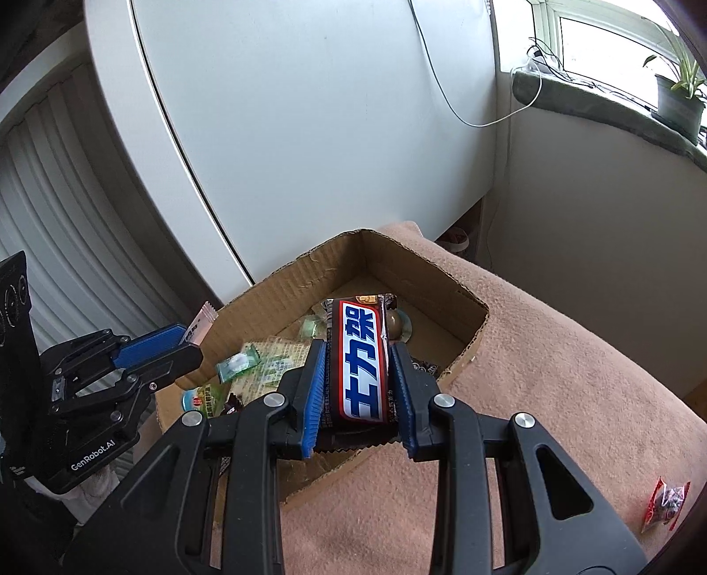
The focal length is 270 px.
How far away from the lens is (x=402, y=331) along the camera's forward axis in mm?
244

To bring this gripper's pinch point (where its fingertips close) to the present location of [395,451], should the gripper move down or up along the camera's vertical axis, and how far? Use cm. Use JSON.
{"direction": "down", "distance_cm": 9.7}

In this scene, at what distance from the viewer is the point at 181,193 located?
0.598 ft

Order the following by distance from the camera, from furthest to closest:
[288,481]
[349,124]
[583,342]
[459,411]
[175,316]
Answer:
[175,316] → [349,124] → [583,342] → [288,481] → [459,411]

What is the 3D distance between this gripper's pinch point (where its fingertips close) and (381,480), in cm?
12.2

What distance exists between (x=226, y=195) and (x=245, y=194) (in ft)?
0.067

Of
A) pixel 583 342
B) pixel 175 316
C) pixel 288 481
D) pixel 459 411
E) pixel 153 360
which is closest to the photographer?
pixel 459 411

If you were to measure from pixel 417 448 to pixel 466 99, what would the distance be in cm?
53.4

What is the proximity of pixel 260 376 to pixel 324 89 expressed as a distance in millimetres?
280

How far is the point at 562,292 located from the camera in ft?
1.978

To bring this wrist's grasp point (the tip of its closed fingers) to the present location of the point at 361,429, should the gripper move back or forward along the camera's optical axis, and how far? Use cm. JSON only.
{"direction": "back", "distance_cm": 3.8}

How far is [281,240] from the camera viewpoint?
28.9 centimetres

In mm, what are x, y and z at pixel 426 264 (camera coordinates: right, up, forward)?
(61, 13, 227)

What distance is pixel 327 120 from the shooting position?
0.827ft

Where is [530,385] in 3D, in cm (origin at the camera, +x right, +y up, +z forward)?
(15.2, -9.2, 18.8)

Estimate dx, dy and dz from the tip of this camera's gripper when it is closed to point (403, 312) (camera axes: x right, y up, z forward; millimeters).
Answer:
(45, 6, 124)

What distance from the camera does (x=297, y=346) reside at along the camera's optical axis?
0.224 m

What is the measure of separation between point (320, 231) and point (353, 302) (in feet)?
0.690

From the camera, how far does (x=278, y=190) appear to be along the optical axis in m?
0.257

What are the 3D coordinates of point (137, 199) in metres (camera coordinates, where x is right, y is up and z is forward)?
(-0.271, 0.100, 0.247)

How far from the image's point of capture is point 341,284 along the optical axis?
0.991 feet

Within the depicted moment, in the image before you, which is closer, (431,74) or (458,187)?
(431,74)

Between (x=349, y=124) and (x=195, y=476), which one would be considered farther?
(x=349, y=124)

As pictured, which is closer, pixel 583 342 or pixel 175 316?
pixel 583 342

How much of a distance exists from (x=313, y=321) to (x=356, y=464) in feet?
0.468

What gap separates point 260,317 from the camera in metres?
0.259

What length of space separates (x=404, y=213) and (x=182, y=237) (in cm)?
32.7
